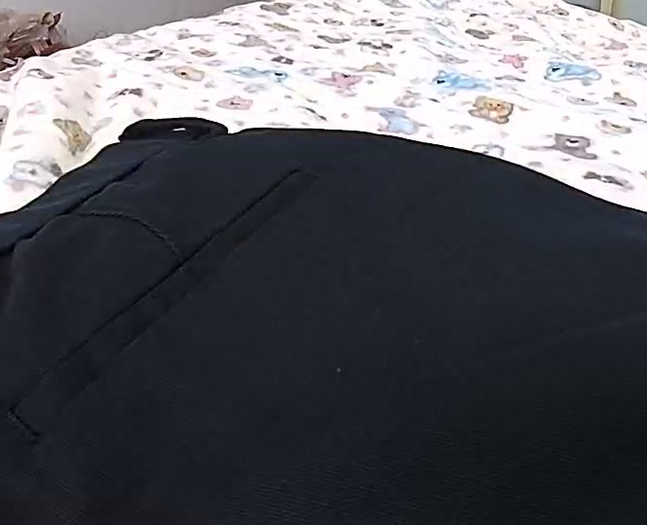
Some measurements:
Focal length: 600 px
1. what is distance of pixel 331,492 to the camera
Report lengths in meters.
roughly 0.102m
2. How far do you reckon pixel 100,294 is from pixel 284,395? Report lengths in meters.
roughly 0.067m
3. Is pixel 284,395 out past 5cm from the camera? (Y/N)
Y
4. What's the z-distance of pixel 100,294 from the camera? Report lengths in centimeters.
roughly 15.7cm
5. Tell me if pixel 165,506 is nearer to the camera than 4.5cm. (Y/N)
N
